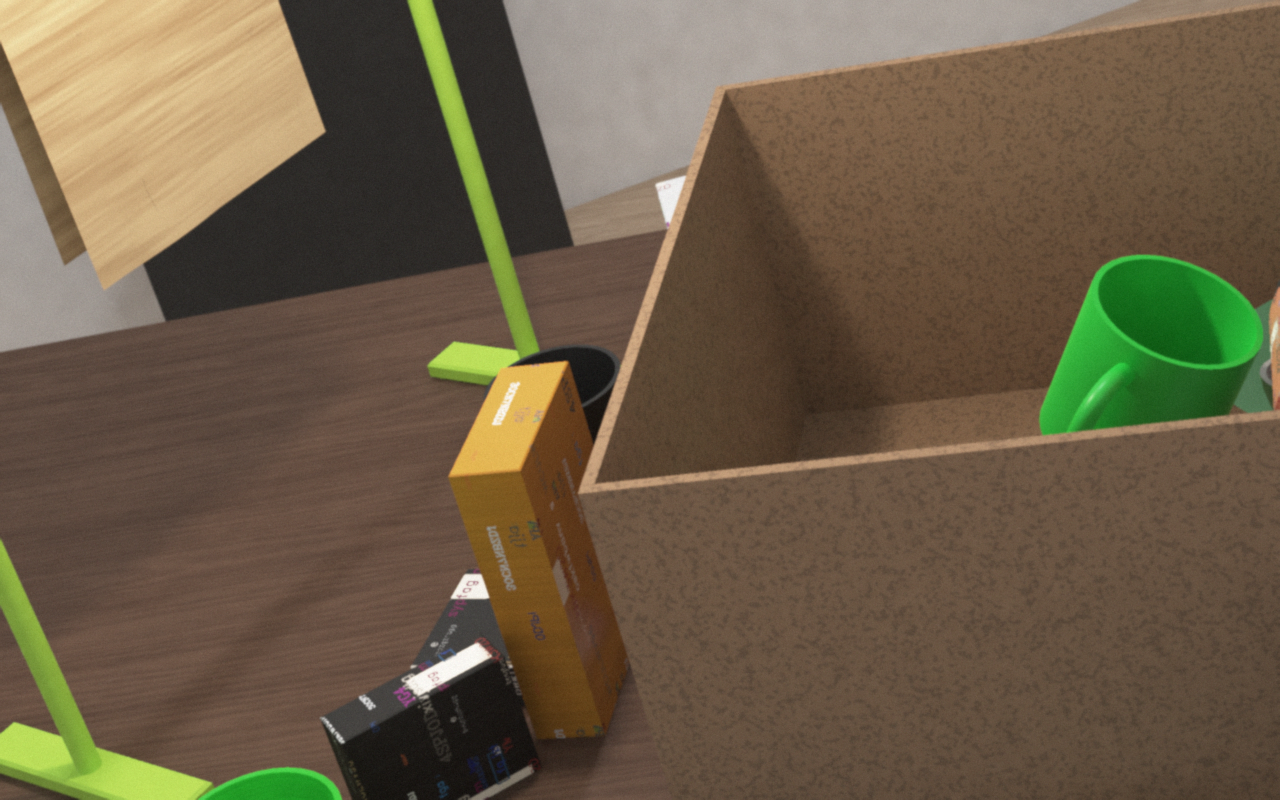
Which one's nearer, point (x=699, y=117) or point (x=5, y=579)?
Answer:
point (x=5, y=579)
What's the camera depth reading for the box located at (x=436, y=731) in centimetres?
Answer:
119.5 cm
Measure the straight-line distance from the box located at (x=436, y=731) to the mug located at (x=1165, y=325). (Unit: centimetres)
Answer:
40.4 cm
I'd like to know how much farther point (x=610, y=53) is than point (x=270, y=644) from where the camera is. (Unit: centimetres)
Answer:
243.5 cm
How far from the camera would you say the mug located at (x=1165, y=325) is in centimetres?
Answer:
115.9 cm
Camera-to-point (x=459, y=678) range in centimetres?
Answer:
119.2 cm
From this vantage point, how far off is point (x=491, y=472) in centimetres?
Answer:
116.8 cm
Quick one: depth of point (x=915, y=723) in centimetres?
Answer:
106.4 cm
